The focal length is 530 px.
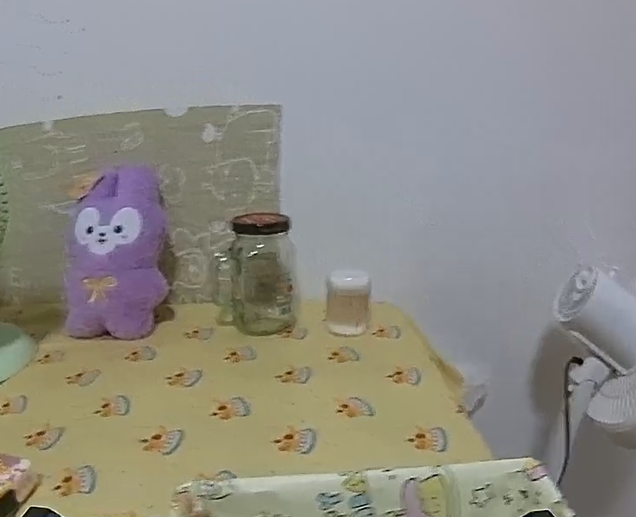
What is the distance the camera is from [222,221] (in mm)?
724

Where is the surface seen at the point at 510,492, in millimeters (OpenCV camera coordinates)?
(108, 124, 258)

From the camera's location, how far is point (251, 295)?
0.626 m

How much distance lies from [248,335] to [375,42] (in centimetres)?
42.6

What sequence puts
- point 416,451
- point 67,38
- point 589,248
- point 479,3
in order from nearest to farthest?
1. point 416,451
2. point 67,38
3. point 479,3
4. point 589,248

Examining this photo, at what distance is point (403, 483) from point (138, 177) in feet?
1.776

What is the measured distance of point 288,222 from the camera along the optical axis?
2.057ft

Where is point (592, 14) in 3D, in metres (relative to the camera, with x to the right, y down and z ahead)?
(0.427, -0.405, 0.697)

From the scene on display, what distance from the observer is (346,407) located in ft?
1.596

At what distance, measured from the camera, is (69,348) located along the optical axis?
1.970ft

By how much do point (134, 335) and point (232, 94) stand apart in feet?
1.107

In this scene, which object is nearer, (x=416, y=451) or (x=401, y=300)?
(x=416, y=451)

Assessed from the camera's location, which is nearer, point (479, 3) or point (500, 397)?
point (479, 3)

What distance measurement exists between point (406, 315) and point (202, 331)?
27.4 centimetres

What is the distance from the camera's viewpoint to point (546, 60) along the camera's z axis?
712mm

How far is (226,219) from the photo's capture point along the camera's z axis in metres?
0.724

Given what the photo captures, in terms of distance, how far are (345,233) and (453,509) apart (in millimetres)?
524

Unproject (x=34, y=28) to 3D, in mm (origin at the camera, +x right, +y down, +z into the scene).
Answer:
(-374, -336, 608)

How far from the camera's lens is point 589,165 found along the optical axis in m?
0.765

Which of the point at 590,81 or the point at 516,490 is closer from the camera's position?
the point at 516,490

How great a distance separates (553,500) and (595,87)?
0.715 metres

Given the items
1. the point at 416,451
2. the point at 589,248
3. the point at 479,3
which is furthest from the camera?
the point at 589,248

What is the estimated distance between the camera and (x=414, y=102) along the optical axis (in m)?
0.710
